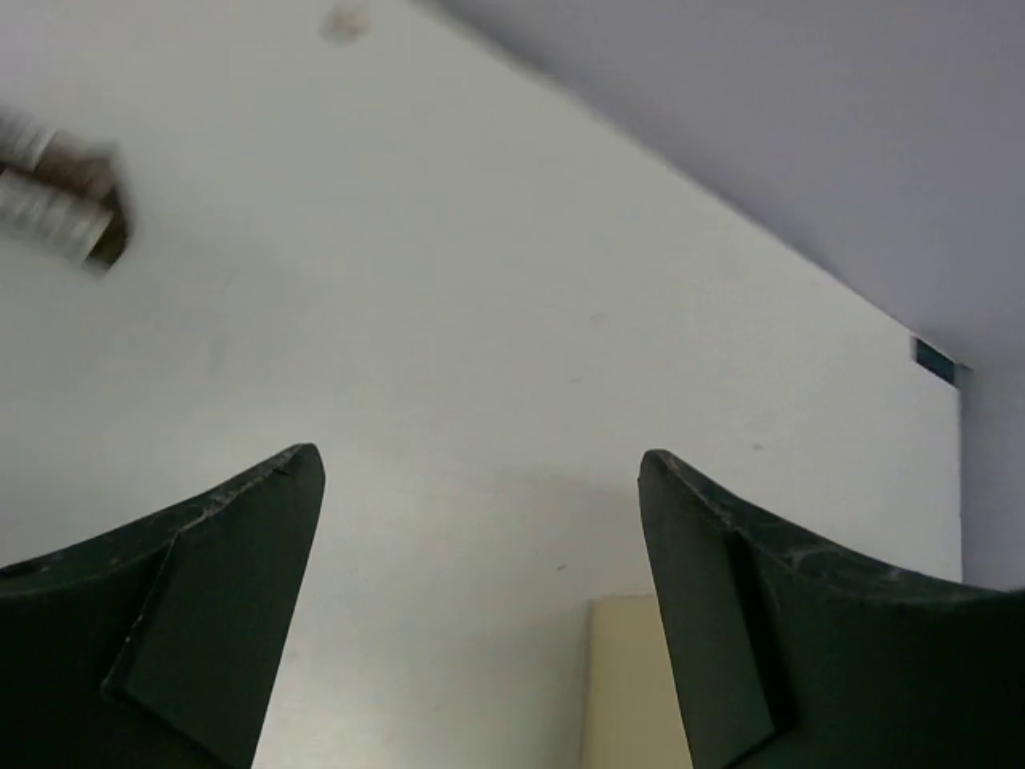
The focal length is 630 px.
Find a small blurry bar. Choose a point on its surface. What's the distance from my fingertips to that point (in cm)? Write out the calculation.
Where the fingertips would meet: pixel (477, 461), depth ≈ 14.9 cm
Small blurry bar: pixel (56, 201), depth ≈ 29.9 cm
Forward = object depth - fingertip depth = 29.9 - 14.9 = 15.0 cm
Right of the fingertips ≈ -20.8 cm
Down from the fingertips ≈ -10.8 cm
Total distance = √(forward² + right² + down²) = √(15.0² + (-20.8)² + (-10.8)²) = 27.8 cm
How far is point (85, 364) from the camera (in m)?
0.305
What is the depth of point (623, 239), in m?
0.513
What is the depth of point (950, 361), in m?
0.799
